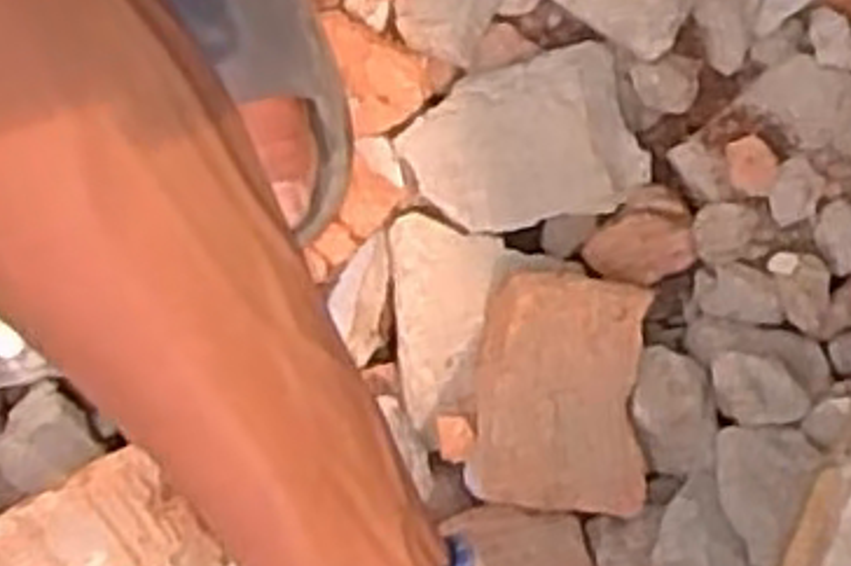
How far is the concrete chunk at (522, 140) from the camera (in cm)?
55.5
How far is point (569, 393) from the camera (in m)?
0.511
